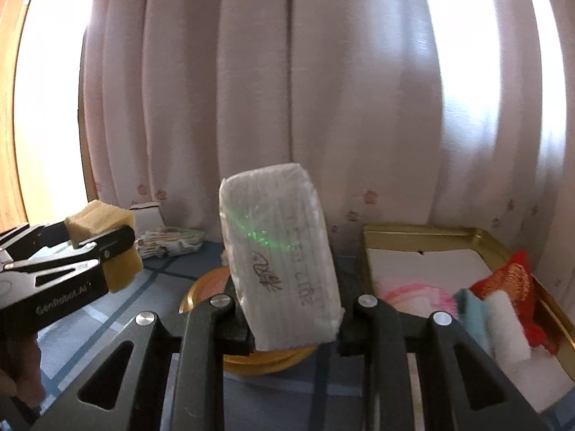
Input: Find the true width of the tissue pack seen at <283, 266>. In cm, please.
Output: 2.6
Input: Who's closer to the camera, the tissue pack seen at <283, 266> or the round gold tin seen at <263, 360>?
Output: tissue pack
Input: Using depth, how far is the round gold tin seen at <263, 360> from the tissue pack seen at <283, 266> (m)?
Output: 0.121
